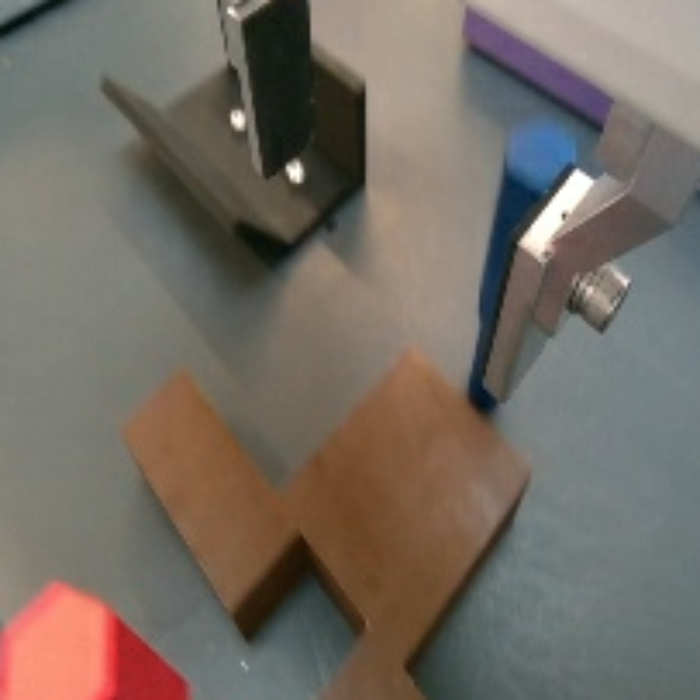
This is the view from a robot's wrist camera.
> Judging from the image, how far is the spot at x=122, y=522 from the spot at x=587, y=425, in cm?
19.8 cm
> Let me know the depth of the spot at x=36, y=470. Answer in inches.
9.1 in
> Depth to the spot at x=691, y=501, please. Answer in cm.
21.4 cm
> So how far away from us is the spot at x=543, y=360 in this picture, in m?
0.247 m
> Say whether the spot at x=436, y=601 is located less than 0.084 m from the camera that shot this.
no
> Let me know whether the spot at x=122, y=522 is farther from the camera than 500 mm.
no
